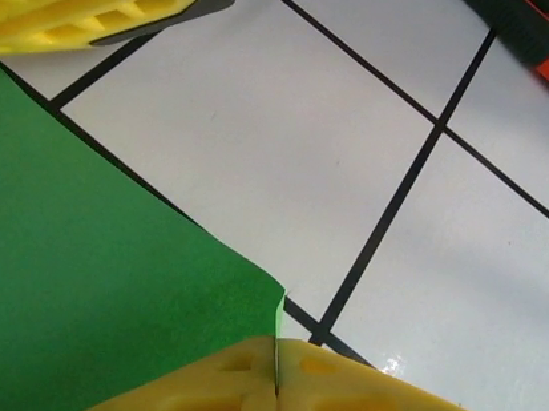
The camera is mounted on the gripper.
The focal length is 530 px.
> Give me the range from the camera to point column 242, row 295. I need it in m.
0.147 meters.
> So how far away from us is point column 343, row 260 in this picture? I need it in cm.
Point column 343, row 260 sits about 16.4 centimeters away.
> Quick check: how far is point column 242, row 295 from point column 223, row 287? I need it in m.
0.006 meters
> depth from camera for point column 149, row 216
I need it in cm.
About 14.6 centimeters.
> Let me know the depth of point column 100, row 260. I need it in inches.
5.4 inches.
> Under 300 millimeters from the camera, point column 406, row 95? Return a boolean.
True
